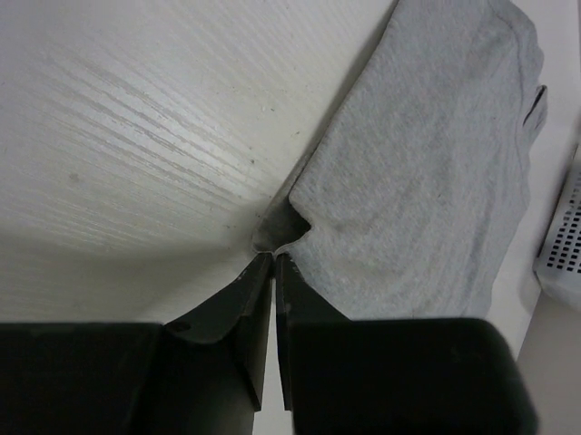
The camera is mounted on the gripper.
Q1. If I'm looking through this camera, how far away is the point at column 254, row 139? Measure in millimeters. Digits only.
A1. 148

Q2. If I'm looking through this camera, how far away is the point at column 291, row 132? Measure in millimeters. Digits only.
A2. 161

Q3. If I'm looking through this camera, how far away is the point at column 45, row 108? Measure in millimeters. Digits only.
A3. 98

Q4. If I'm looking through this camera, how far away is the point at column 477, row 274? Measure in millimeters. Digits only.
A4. 371

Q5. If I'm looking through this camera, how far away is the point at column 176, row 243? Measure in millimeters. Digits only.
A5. 134

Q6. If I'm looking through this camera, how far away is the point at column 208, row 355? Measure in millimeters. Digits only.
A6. 45

